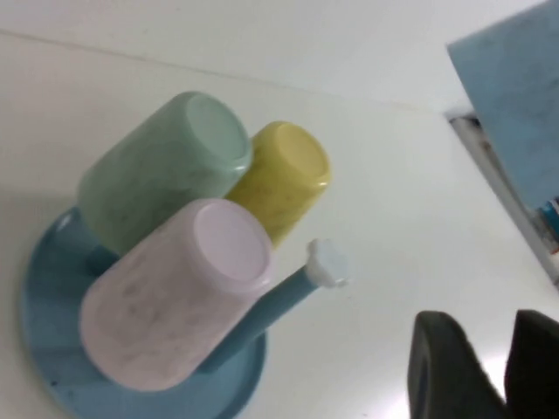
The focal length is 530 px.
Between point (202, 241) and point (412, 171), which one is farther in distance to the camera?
point (412, 171)

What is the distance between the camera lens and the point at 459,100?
1024 mm

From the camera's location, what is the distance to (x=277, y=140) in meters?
0.317

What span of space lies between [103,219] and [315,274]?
130mm

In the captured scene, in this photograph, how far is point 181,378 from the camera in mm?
306

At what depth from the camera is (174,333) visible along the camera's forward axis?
268mm

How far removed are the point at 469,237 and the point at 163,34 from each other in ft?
1.951

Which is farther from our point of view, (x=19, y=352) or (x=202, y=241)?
(x=19, y=352)

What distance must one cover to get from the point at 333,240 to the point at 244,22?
26.5 cm

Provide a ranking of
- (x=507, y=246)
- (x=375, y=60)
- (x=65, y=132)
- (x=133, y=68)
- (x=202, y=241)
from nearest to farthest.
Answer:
1. (x=202, y=241)
2. (x=65, y=132)
3. (x=133, y=68)
4. (x=375, y=60)
5. (x=507, y=246)

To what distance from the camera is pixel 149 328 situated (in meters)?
0.268

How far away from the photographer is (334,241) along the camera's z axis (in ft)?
2.062

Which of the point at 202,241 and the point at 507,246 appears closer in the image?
the point at 202,241

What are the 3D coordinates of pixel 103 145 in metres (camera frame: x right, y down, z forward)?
(-0.158, -0.065, 0.486)

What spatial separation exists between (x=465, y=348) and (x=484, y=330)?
693 mm

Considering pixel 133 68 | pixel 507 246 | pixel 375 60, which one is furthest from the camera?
pixel 507 246

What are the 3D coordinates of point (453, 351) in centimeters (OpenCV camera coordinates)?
(3.0, 2.3, 9.1)

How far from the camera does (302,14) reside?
1.971ft

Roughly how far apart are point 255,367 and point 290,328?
6.8 centimetres

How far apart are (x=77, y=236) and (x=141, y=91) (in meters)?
0.224

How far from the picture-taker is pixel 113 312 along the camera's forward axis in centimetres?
27.3

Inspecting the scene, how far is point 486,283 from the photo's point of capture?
32.15 inches

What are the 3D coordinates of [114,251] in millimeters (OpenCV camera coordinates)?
(-98, 21, 321)
